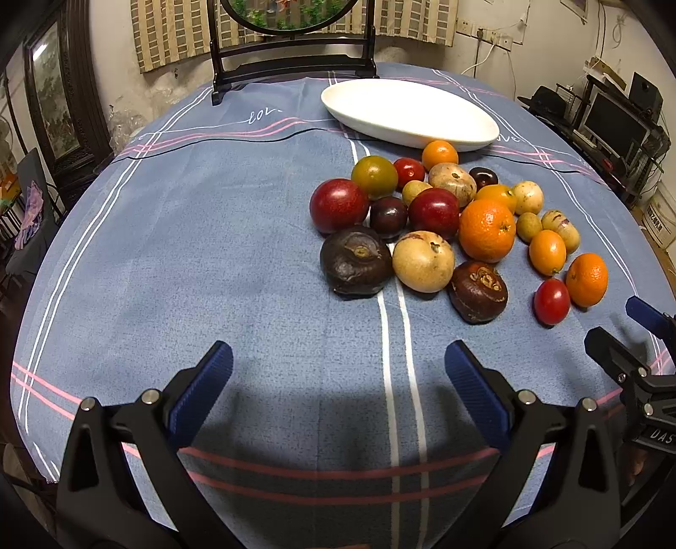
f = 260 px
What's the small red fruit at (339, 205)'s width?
~40 millimetres
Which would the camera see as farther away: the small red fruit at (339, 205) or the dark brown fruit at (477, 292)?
the small red fruit
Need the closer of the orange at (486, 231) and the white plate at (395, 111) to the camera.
the orange
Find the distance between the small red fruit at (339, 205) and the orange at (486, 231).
~100 millimetres
